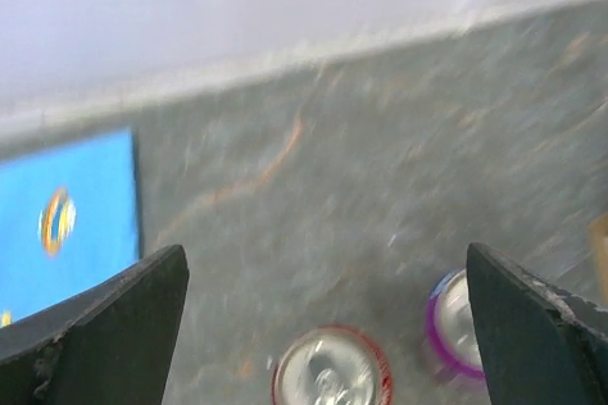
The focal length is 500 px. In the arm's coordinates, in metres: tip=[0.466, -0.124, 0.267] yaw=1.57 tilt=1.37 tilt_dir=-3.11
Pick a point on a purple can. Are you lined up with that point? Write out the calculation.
Purple can: at (450, 344)
Going straight down, the gripper lands at: (358, 342)
Error right in the image: about 0.048 m
Error up in the image: about -0.002 m
Image right, in the arm's axes = (cos(yaw), sin(yaw)) = (cos(1.57), sin(1.57)) = (0.001, 1.000)
Image up, in the arm's axes = (-sin(yaw), cos(yaw)) = (-1.000, 0.001)
Move = error right * image right + error up * image up = 0.048 * (0.001, 1.000) + (-0.002) * (-1.000, 0.001) = (0.002, 0.048) m
Target = tip + move = (0.466, -0.124) + (0.002, 0.048) = (0.468, -0.076) m
Distance to move = sqrt(0.002^2 + 0.048^2) = 0.048 m
Lined up (within 0.02 m)? 0.048 >= 0.02, so no
